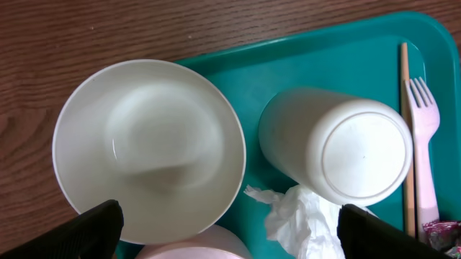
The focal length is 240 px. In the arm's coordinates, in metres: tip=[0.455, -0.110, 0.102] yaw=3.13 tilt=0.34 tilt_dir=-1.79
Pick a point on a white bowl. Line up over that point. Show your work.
White bowl: pixel (149, 141)
Going straight down, the gripper lands at: (222, 160)
Gap right in the picture ≈ -0.058 m
Gap up in the picture ≈ 0.013 m
Picture right, in the arm's axes = (cos(yaw), sin(yaw)) = (cos(3.13), sin(3.13)) = (-1.000, 0.012)
Picture up, in the arm's axes = (-sin(yaw), cos(yaw)) = (-0.012, -1.000)
Move = gap right * picture right + gap up * picture up = -0.058 * (-1.000, 0.012) + 0.013 * (-0.012, -1.000) = (0.058, -0.014) m
Goal = tip + move = (0.455, -0.110) + (0.058, -0.014) = (0.513, -0.124) m
Distance to move = sqrt(0.058^2 + (-0.014)^2) = 0.060 m
Lined up already (within 0.02 m)? 0.060 >= 0.02, so no
